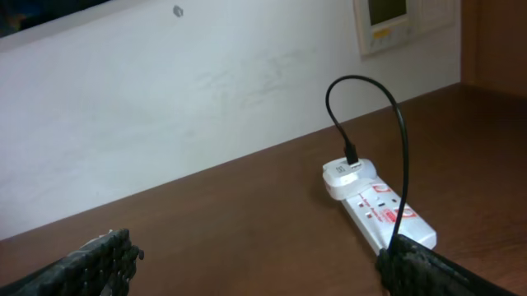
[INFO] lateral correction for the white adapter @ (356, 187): right
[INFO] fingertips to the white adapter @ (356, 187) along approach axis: 24 cm
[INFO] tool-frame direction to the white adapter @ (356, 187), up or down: down
